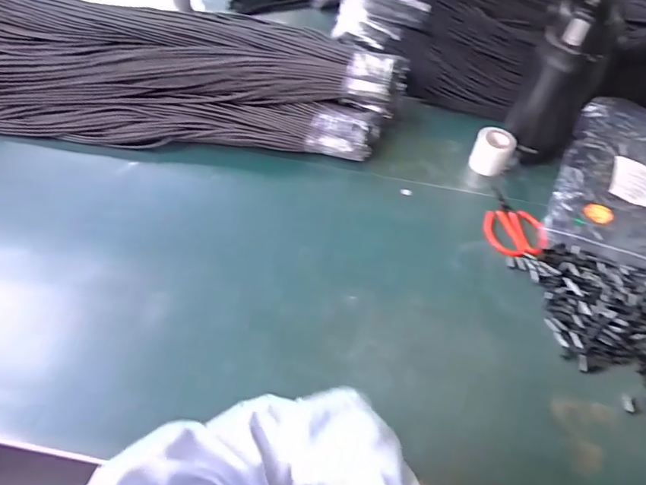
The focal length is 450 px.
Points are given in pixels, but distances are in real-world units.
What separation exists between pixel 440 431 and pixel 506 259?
0.753 ft

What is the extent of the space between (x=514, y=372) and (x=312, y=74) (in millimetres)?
483

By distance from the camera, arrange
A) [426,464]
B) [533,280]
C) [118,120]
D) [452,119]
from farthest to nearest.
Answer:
1. [452,119]
2. [118,120]
3. [533,280]
4. [426,464]

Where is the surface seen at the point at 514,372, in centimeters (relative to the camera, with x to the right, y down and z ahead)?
(20.7, 13.9, 48.0)

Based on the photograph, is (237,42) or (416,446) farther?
(237,42)

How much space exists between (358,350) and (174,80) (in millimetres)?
452

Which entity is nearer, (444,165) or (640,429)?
(640,429)

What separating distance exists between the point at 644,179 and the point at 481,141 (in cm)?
22.4

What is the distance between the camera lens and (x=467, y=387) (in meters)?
0.470

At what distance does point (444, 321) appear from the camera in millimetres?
506

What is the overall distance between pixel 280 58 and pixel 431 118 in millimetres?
253

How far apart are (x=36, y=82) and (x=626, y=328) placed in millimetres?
814

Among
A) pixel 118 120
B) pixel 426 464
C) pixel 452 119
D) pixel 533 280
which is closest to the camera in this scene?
pixel 426 464

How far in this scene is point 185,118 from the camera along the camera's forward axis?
0.644 metres

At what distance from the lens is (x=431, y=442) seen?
1.451 feet

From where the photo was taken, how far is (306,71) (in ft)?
2.179

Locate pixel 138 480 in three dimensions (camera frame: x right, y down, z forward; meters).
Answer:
(-0.093, 0.121, 0.241)

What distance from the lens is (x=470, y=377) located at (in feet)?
1.554

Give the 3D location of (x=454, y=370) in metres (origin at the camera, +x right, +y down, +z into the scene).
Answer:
(0.140, 0.135, 0.477)

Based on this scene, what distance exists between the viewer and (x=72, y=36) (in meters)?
0.679

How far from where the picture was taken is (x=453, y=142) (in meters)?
0.675

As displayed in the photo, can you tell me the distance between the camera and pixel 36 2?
726 millimetres
